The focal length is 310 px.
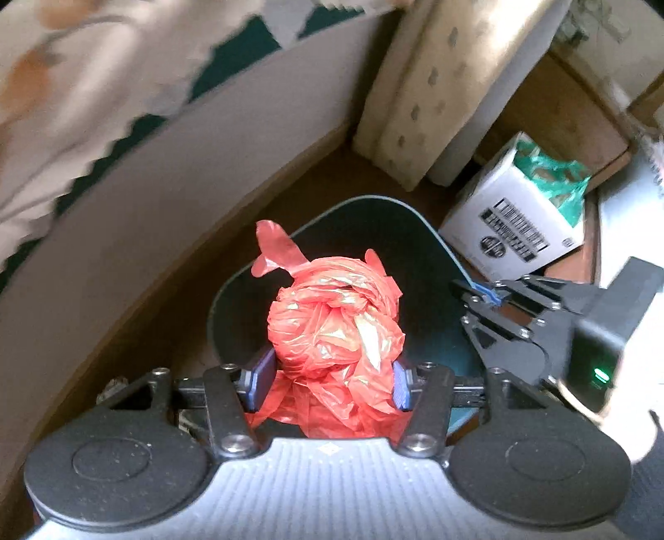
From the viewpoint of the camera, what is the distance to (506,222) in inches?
17.38

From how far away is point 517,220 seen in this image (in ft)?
1.395

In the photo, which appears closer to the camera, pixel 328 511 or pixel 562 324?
pixel 328 511

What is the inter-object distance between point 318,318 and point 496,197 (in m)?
0.424

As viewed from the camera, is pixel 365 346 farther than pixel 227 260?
No

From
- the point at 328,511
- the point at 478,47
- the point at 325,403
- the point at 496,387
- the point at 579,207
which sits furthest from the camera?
the point at 579,207

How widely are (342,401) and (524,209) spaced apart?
1.442 feet

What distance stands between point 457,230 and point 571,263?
0.221m

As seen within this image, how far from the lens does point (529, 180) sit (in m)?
0.380

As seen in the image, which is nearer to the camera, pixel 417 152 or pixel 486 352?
pixel 486 352

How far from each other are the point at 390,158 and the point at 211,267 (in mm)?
361

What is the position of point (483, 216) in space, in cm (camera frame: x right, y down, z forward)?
(25.8, -11.3, 46.4)

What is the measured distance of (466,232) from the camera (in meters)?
0.514

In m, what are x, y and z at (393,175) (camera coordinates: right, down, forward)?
(0.120, -0.203, 0.550)

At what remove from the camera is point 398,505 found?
1.77 inches

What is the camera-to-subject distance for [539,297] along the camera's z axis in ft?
0.653

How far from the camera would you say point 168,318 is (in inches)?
17.75

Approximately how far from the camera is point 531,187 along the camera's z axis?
0.367 m

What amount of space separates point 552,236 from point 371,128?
34.9 cm

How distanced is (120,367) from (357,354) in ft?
1.530

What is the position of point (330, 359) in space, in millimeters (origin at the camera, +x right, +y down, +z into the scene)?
(0, 30, 120)

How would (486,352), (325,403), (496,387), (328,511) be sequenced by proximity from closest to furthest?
(328,511)
(496,387)
(325,403)
(486,352)

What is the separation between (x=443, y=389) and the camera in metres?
0.082
